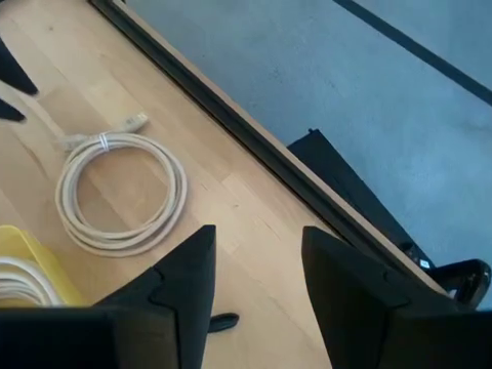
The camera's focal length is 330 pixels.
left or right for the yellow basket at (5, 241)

left

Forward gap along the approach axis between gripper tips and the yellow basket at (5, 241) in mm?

171 millimetres

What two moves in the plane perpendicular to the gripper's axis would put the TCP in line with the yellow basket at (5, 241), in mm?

left: 220 millimetres / down: 103 millimetres

